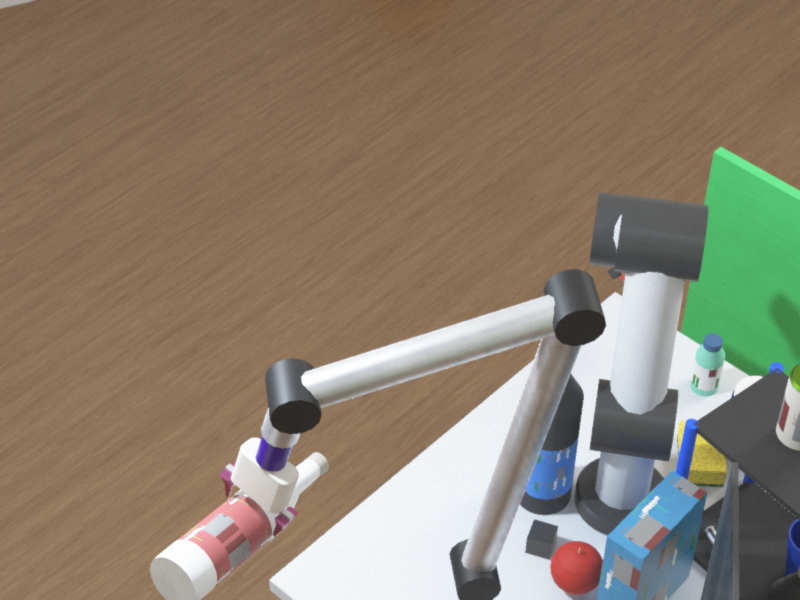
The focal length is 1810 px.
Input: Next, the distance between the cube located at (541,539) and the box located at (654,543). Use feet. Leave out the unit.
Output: 0.8
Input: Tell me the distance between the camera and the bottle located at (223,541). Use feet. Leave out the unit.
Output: 7.5
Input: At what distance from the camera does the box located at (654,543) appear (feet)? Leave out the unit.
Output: 8.2
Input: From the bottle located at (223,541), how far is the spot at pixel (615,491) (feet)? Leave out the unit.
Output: 2.3
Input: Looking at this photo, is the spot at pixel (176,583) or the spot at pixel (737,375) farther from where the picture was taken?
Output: spot at pixel (737,375)
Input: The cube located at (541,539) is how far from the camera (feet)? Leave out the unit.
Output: 8.9
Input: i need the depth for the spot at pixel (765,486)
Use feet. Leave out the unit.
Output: 8.2
